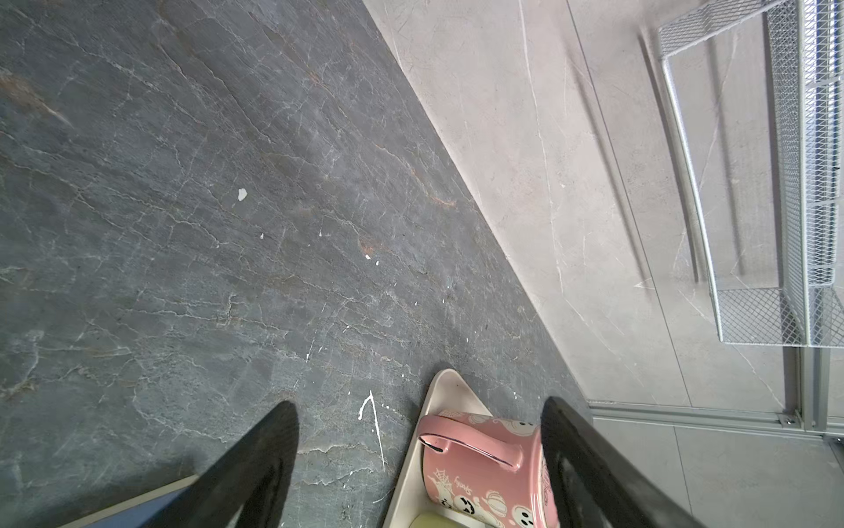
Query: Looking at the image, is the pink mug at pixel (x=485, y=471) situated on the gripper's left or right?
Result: Right.
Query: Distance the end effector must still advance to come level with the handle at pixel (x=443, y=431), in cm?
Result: Around 11 centimeters.
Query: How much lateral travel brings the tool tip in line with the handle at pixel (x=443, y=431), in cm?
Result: 2 centimeters to the right.
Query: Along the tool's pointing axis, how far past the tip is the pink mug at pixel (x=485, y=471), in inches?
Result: Around 4 inches.
